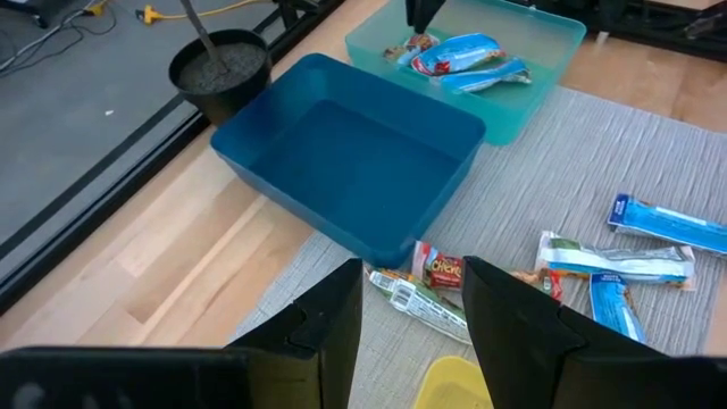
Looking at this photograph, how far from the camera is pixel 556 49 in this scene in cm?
48.9

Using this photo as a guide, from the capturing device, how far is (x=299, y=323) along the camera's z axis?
6.6cm

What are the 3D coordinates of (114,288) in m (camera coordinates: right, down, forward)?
(-0.279, 0.088, 0.402)

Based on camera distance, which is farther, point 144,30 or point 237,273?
point 144,30

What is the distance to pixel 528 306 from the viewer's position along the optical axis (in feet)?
0.235

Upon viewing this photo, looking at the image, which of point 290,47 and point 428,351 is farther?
point 290,47

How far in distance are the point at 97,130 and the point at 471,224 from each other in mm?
2248

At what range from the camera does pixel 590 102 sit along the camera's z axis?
1.546 feet

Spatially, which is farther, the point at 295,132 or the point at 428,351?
the point at 295,132

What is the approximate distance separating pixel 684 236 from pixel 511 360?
0.381 m

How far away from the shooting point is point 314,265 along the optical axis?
0.391 meters

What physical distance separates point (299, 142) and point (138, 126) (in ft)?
6.094

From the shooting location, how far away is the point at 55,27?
255.3 centimetres

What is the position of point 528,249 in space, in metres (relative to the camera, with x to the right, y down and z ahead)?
(0.166, 0.042, 0.375)

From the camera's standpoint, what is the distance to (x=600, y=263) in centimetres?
33.9

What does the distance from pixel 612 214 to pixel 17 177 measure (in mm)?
2484

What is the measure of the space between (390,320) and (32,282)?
1.323ft

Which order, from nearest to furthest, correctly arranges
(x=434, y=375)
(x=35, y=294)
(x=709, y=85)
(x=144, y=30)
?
1. (x=434, y=375)
2. (x=35, y=294)
3. (x=709, y=85)
4. (x=144, y=30)

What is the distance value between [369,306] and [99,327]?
28.3 centimetres

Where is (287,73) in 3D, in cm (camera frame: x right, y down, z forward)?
(-9.9, -17.0, 46.2)

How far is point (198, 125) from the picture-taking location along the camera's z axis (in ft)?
1.663

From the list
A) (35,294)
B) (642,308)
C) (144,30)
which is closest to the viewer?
(642,308)

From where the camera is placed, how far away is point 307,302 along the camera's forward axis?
0.075m
